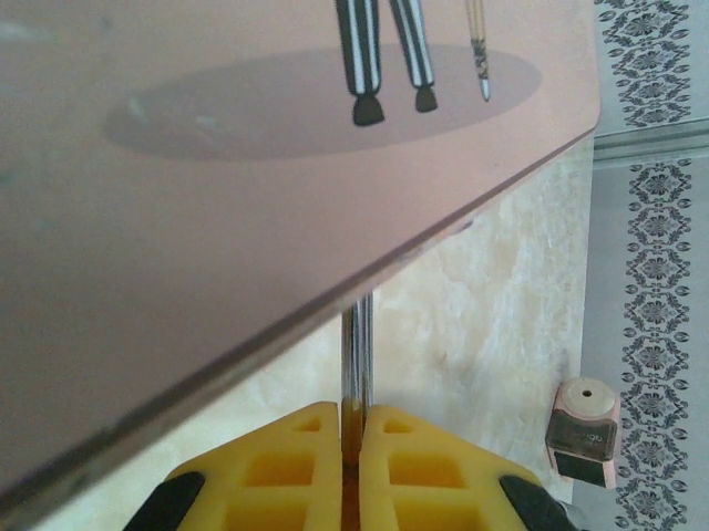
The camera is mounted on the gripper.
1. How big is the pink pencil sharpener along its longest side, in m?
roughly 0.099 m
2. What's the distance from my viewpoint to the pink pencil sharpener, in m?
roughly 0.410 m
